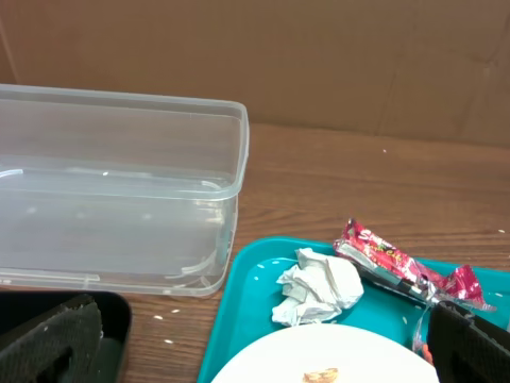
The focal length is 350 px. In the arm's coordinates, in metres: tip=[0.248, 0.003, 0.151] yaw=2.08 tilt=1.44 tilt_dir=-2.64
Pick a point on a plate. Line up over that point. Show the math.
Plate: pixel (318, 356)
Going straight down, the gripper lands: below the picture
Gap right in the picture: about 0.053 m
Gap up in the picture: about 0.078 m
Picture right, in the arm's axes = (cos(yaw), sin(yaw)) = (cos(2.08), sin(2.08)) = (-0.487, 0.873)
Picture up, in the arm's axes = (-sin(yaw), cos(yaw)) = (-0.873, -0.487)
Move = gap right * picture right + gap up * picture up = 0.053 * (-0.487, 0.873) + 0.078 * (-0.873, -0.487) = (-0.094, 0.008) m
Target = tip + move = (0.248, 0.003) + (-0.094, 0.008) = (0.154, 0.011) m
Length of the move = sqrt((-0.094)^2 + 0.008^2) = 0.094 m
Already lined up (within 0.02 m)? 0.094 >= 0.02, so no
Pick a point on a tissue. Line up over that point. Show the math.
Tissue: pixel (318, 287)
Going straight down, the gripper lands: below the picture
Gap right in the picture: about 0.054 m
Gap up in the picture: about 0.124 m
Picture right, in the arm's axes = (cos(yaw), sin(yaw)) = (cos(2.08), sin(2.08)) = (-0.487, 0.873)
Picture up, in the arm's axes = (-sin(yaw), cos(yaw)) = (-0.873, -0.487)
Move = gap right * picture right + gap up * picture up = 0.054 * (-0.487, 0.873) + 0.124 * (-0.873, -0.487) = (-0.135, -0.013) m
Target = tip + move = (0.248, 0.003) + (-0.135, -0.013) = (0.113, -0.010) m
Length of the move = sqrt((-0.135)^2 + (-0.013)^2) = 0.136 m
Already lined up (within 0.02 m)? 0.136 >= 0.02, so no
